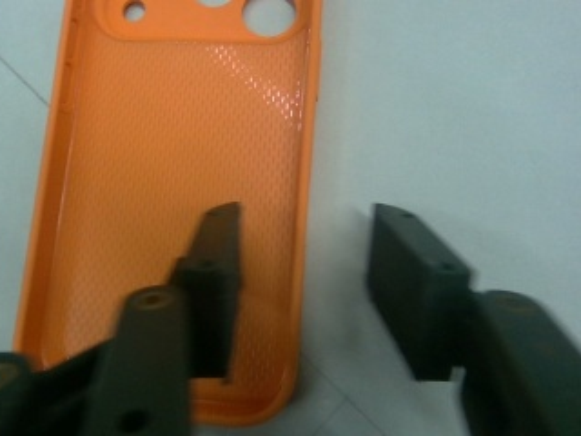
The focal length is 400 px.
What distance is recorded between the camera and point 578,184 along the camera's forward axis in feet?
0.368

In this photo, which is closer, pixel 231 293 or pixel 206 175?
pixel 231 293

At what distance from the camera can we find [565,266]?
0.109 m

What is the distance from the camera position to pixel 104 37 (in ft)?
0.395

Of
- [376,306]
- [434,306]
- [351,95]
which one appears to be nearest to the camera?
[434,306]

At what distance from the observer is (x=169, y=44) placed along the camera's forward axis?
4.72 inches

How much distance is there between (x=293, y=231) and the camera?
0.358ft

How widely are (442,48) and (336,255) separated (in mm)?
70

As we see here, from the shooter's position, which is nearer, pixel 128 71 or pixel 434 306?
pixel 434 306

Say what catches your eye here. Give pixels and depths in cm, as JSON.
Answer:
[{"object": "phone case", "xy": [177, 182], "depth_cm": 11.3}]

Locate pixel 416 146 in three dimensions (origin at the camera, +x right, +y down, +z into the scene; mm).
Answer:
(36, -21, 115)

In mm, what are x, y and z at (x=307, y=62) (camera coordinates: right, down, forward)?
(5, -46, 117)

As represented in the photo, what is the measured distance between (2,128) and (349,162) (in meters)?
0.109

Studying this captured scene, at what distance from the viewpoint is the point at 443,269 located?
0.070m

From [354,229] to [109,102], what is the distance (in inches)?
3.26

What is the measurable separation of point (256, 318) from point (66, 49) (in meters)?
0.099

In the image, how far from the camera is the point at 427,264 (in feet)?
0.232

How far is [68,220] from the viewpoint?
11.2 centimetres
